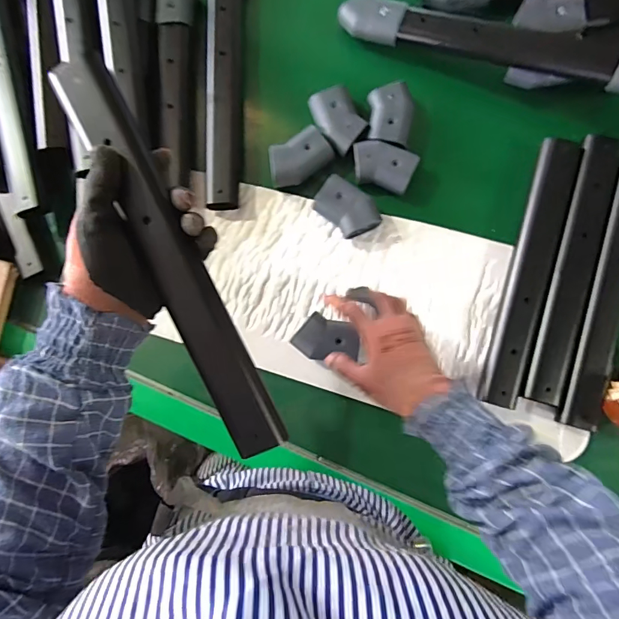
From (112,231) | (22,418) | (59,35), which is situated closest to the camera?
(22,418)

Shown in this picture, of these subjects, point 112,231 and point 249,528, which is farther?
point 112,231

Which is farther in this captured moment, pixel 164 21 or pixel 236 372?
pixel 164 21

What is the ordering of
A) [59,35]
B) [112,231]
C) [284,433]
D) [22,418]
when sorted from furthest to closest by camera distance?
1. [59,35]
2. [284,433]
3. [112,231]
4. [22,418]

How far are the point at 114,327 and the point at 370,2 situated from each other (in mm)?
537

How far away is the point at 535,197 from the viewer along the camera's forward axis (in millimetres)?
549

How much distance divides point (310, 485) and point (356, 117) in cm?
44.3

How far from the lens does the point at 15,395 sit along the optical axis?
0.887 feet

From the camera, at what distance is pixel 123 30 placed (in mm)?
542

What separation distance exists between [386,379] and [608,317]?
301mm

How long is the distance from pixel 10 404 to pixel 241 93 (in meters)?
0.49

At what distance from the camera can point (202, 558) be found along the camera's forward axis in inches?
9.11

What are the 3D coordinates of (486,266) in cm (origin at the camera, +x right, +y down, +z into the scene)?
(21.6, -5.1, 55.0)

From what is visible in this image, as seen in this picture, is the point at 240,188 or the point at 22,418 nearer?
the point at 22,418

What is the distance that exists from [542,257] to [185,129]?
0.48 m

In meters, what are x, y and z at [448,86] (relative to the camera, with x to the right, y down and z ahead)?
(0.181, -0.298, 0.603)

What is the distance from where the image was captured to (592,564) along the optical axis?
11.72 inches

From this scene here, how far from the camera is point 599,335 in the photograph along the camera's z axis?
52.3 centimetres

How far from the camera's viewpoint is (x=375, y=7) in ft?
1.87

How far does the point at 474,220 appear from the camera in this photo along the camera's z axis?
0.58 m

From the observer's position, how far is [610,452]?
52.1 centimetres

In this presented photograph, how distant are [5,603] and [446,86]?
0.71 meters

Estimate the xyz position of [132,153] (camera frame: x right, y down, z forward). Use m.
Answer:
(-0.138, -0.118, 0.316)
